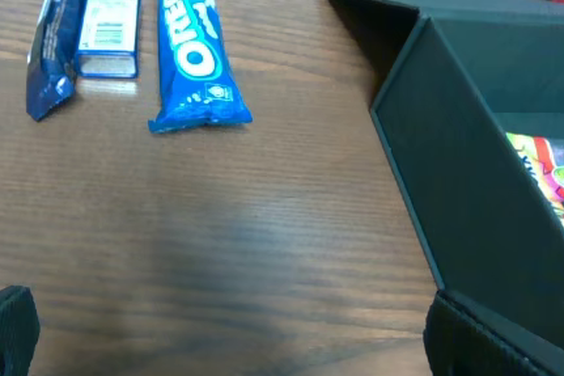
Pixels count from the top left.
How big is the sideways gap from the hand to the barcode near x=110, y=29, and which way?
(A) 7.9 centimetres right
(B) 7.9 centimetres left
(B)
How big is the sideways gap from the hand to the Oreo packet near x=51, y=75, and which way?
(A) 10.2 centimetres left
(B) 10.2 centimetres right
(A)
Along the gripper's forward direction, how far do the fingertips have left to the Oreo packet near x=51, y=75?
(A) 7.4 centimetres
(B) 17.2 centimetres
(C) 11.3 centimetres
(B)
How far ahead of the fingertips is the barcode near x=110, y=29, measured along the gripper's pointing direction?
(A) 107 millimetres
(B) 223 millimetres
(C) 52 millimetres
(B)
